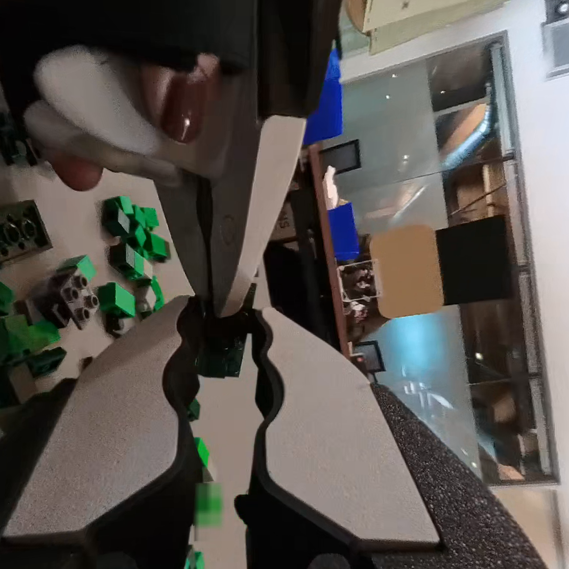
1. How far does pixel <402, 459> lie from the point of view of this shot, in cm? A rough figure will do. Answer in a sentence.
Pixel <402, 459> is at a depth of 8 cm.
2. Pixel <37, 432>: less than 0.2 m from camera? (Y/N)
Y
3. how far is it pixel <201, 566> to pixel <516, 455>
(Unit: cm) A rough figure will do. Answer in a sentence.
Pixel <201, 566> and pixel <516, 455> sit about 438 cm from each other.
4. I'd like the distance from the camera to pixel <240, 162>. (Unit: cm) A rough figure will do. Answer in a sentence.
Pixel <240, 162> is at a depth of 11 cm.
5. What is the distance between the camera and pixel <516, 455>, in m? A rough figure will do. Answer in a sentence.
Pixel <516, 455> has a depth from the camera of 3.79 m.
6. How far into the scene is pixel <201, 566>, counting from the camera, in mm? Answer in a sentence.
The distance from the camera to pixel <201, 566> is 185 mm.
